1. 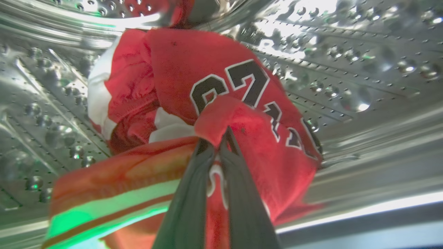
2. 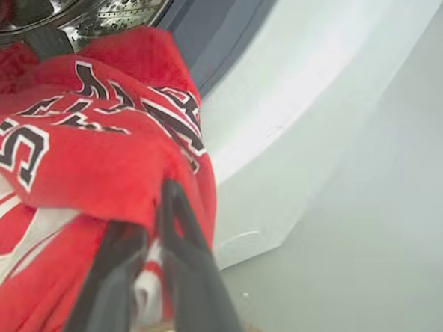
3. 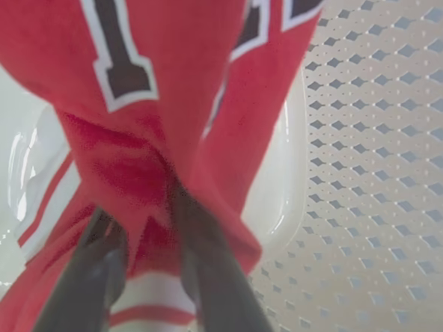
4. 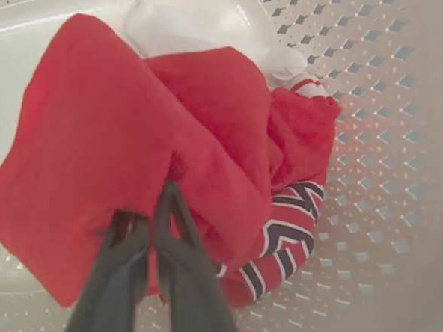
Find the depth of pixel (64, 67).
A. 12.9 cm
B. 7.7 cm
A.
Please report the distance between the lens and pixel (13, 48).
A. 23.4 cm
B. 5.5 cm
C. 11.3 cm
A.
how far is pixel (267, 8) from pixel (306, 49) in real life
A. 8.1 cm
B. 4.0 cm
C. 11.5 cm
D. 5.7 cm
B.
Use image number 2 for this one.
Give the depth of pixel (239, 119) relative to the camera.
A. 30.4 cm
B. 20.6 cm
A.
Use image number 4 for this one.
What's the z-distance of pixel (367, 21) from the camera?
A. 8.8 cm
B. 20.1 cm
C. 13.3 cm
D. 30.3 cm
B.
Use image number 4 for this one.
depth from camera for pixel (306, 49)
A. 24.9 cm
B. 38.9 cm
A.
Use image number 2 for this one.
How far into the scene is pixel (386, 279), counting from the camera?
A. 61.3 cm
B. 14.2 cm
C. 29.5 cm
A.
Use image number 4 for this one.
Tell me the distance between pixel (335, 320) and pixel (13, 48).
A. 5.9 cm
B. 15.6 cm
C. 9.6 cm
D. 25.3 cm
D.
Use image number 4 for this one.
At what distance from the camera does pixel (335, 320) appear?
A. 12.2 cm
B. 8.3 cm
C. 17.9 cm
C.
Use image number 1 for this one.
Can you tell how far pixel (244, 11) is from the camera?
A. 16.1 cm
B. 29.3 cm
B.
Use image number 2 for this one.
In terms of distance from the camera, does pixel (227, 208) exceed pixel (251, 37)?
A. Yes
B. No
A.
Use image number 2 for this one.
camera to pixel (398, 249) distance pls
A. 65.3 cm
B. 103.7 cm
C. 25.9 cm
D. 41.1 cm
A.
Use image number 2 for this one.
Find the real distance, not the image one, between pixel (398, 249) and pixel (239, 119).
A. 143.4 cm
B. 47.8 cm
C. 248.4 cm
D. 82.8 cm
B.
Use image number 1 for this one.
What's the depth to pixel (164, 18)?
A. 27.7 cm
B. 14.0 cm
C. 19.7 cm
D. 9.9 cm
A.
